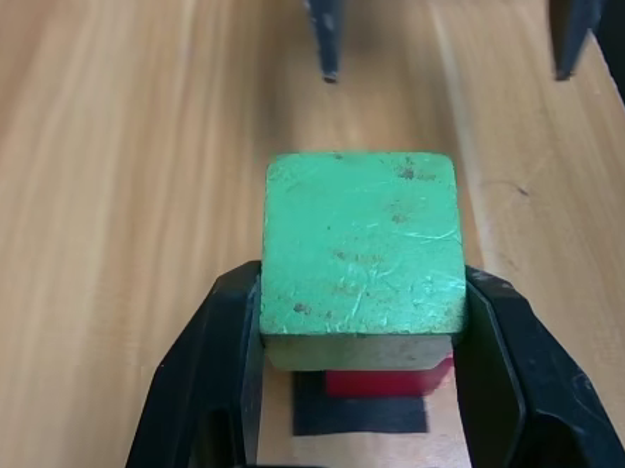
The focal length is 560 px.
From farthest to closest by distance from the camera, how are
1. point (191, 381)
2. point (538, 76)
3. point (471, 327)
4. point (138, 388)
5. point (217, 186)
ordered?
point (538, 76) → point (217, 186) → point (138, 388) → point (471, 327) → point (191, 381)

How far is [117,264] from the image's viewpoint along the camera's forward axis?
0.227 meters

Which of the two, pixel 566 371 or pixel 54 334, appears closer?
pixel 566 371

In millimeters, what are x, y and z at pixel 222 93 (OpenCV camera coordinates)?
(-45, -71, 285)

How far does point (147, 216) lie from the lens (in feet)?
0.789

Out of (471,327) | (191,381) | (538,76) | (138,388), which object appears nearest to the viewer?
(191,381)

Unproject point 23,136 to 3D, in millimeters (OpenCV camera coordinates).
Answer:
(-137, -46, 266)

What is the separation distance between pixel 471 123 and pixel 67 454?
22.5 centimetres

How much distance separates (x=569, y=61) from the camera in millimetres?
179

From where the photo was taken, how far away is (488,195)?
0.249 m

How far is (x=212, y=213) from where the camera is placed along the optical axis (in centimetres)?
24.2

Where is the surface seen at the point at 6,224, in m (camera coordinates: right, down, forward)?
(-0.129, -0.004, 0.237)

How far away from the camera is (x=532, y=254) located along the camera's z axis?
23.2 centimetres

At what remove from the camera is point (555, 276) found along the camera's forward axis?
0.226 meters

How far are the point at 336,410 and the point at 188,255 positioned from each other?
87 millimetres

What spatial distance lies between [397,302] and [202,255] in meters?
0.138

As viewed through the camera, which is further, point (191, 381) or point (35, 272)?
point (35, 272)

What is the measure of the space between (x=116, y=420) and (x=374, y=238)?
13.0 centimetres

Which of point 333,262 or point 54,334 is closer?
point 333,262

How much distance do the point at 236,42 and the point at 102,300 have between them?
164mm

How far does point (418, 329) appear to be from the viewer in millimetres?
104

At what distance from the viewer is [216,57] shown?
0.986 ft

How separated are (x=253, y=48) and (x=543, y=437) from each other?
26.9cm
